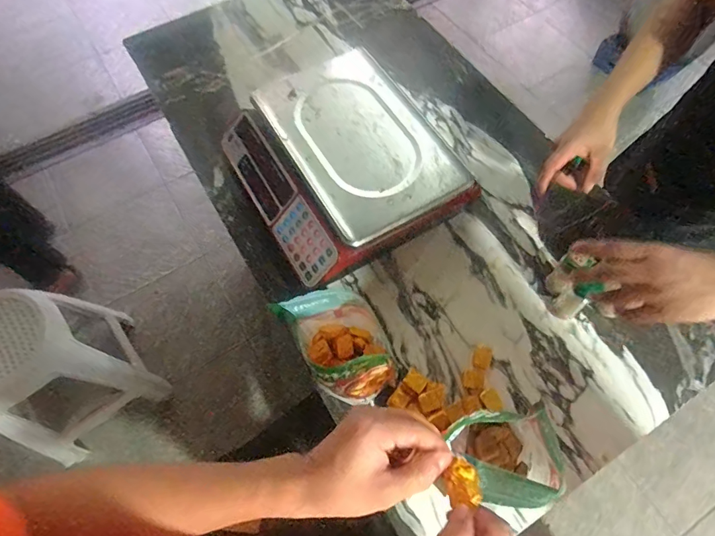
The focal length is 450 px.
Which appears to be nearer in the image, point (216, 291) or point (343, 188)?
point (343, 188)

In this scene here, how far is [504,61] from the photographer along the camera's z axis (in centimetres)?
219.4

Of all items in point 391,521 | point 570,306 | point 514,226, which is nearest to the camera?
point 391,521

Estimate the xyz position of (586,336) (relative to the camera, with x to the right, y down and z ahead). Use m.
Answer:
(0.350, 0.105, 0.667)

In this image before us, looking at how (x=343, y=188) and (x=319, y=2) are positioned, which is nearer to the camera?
(x=343, y=188)

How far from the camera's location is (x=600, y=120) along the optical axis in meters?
0.636

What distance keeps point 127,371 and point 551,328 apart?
4.303 ft

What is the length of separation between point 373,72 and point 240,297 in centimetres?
116.6

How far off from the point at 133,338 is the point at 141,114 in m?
1.162

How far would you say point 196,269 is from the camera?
1.811 meters

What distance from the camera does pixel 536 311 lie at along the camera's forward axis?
0.688 metres

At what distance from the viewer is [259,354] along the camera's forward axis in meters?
1.668

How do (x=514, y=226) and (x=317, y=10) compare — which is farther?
(x=317, y=10)

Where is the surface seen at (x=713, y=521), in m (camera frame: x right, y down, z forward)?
(1.078, 0.768, 1.294)

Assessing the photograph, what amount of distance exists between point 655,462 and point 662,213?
936 millimetres

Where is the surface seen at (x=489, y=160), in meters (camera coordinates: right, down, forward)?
(0.249, -0.203, 0.839)

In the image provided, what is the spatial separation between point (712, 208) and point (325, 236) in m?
0.662

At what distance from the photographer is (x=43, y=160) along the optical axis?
2287 millimetres

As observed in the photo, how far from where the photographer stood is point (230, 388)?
65.08 inches

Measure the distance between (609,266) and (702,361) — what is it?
0.322m

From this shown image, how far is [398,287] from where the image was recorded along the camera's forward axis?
2.303ft

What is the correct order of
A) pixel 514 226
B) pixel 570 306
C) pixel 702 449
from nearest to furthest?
pixel 570 306
pixel 514 226
pixel 702 449

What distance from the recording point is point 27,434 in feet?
4.314
